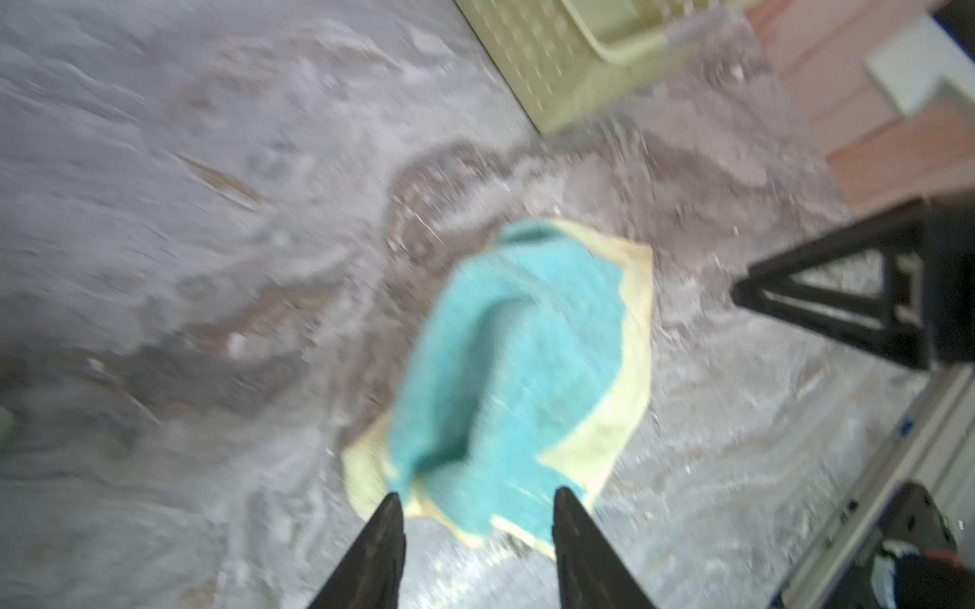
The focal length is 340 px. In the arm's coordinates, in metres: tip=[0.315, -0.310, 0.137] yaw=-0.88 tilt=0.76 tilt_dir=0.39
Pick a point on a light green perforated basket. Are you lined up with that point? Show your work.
Light green perforated basket: pixel (574, 52)
Spot straight below the gripper: (431, 466)
Error right in the picture ≈ 0.081 m
Error up in the picture ≈ 0.233 m
Picture right, in the arm's axes = (cos(yaw), sin(yaw)) = (cos(-0.88), sin(-0.88)) = (0.637, -0.771)
Picture up, in the arm's axes = (-sin(yaw), cos(yaw)) = (0.771, 0.637)
Move = error right × picture right + error up × picture up = 0.081 × (0.637, -0.771) + 0.233 × (0.771, 0.637) = (0.231, 0.086) m
New position = tip + move = (0.315, -0.310) + (0.231, 0.086) = (0.546, -0.224) m
Distance to move = √(0.231² + 0.086²) = 0.246 m
Lined up (within 0.02 m)? 0.246 ≥ 0.02, so no
